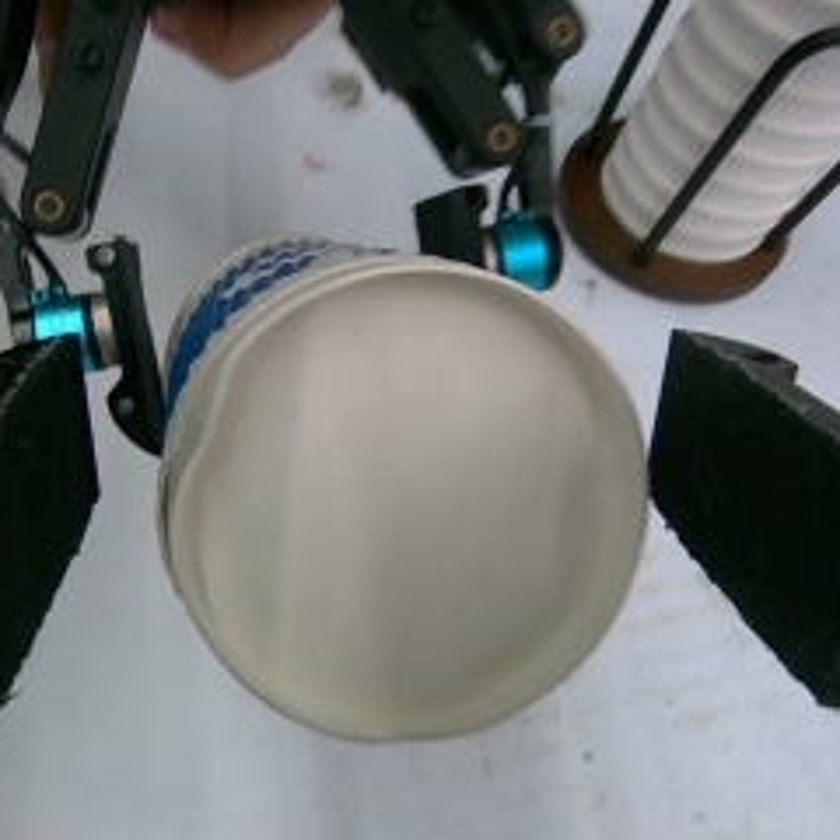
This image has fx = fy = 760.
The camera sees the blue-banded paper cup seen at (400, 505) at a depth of 9.8 cm.
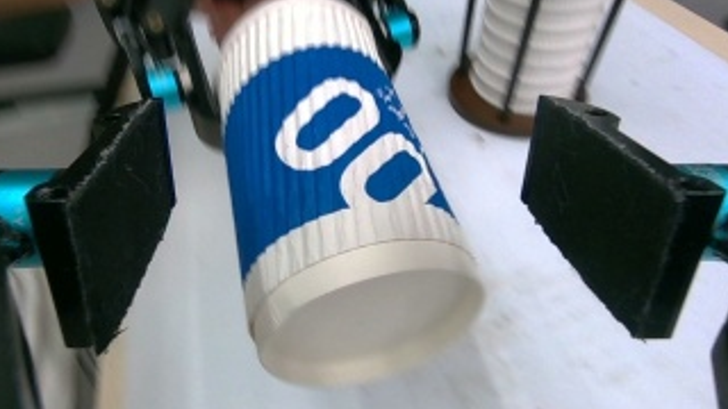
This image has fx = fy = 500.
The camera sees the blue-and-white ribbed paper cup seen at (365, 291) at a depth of 10.0 cm.
